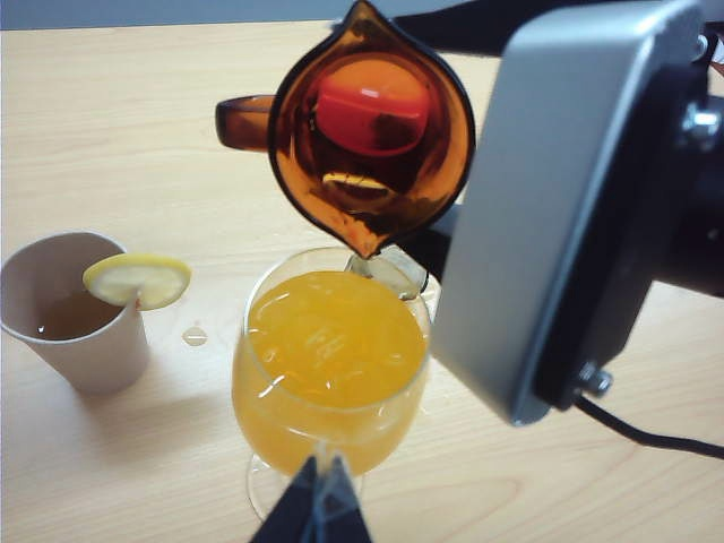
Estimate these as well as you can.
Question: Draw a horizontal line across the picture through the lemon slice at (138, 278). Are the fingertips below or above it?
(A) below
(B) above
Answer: A

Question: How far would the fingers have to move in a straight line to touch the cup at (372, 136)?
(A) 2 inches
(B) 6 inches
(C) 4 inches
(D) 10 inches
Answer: C

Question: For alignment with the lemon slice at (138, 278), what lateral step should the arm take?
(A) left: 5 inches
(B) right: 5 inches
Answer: A

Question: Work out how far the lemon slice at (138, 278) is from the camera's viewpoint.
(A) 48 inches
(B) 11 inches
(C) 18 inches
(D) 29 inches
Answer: B

